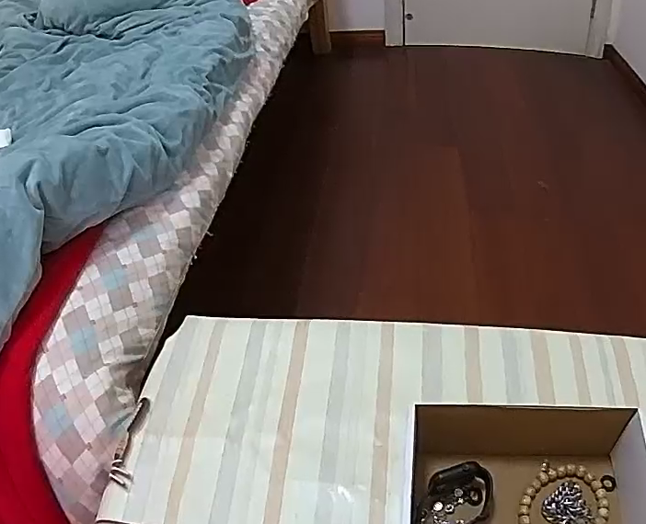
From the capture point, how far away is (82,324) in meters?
0.556

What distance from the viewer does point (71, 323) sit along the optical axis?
553 mm

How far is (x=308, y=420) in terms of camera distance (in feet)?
1.543

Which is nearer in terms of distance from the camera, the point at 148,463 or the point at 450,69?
the point at 148,463

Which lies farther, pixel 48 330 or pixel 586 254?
pixel 586 254

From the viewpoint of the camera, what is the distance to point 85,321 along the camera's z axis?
22.04 inches

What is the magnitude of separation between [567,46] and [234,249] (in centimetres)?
177.2

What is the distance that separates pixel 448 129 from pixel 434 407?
145.9 cm

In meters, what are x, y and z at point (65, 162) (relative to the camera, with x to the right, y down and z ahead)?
(-0.282, -0.121, 0.575)

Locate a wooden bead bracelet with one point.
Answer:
[529,506]

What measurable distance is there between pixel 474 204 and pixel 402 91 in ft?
2.366

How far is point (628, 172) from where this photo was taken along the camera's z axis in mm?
1505

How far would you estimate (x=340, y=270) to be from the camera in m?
1.260

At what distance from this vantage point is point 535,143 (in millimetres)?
1629

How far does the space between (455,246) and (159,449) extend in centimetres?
95.9

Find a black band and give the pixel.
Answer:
(457, 510)

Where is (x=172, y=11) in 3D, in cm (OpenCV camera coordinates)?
(-33.2, -55.9, 112.2)

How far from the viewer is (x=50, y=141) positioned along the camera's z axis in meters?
0.597

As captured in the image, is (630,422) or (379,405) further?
(379,405)
